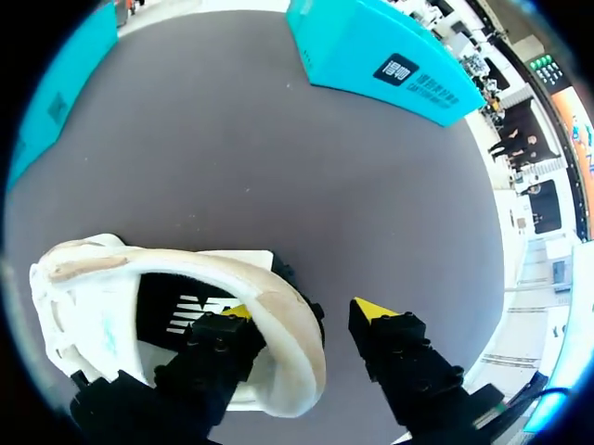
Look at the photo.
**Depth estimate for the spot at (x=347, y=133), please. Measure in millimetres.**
218

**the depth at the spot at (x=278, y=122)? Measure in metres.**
0.187

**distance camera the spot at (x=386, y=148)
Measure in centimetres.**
24.0

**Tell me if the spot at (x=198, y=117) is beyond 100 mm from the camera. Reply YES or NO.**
YES

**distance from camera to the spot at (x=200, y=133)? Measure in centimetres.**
15.5

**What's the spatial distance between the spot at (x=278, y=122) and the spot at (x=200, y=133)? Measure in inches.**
3.3

